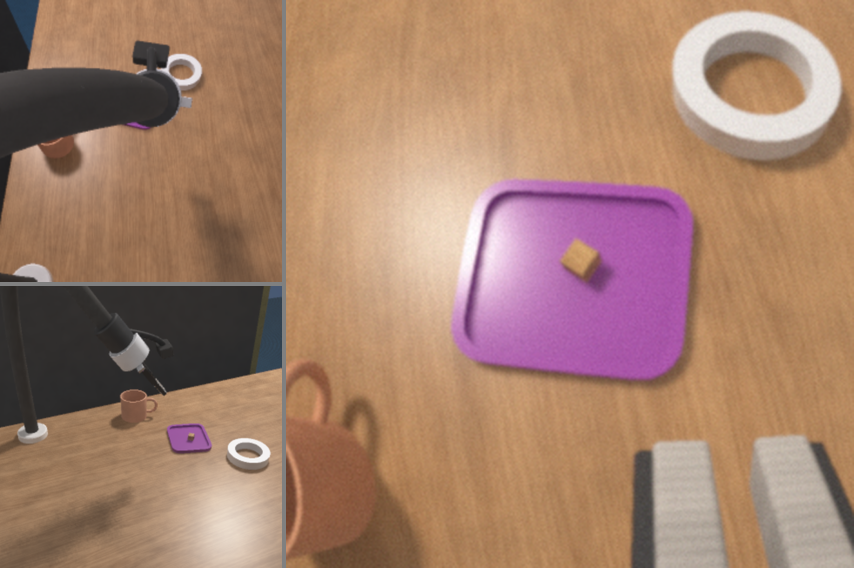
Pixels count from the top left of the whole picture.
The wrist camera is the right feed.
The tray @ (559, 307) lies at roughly 31.5 cm from the camera.
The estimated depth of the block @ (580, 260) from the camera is 30.3 cm.
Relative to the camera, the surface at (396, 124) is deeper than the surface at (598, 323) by 7.5 cm.
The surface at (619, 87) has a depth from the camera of 35.6 cm.
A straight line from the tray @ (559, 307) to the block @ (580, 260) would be 3.3 cm long.
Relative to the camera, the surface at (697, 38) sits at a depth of 33.0 cm.
